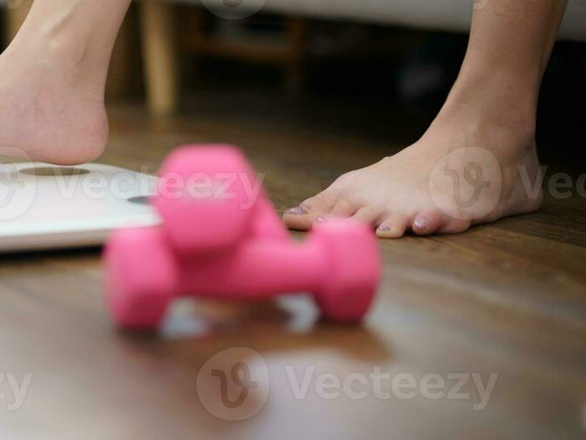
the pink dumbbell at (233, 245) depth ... 1.240 m
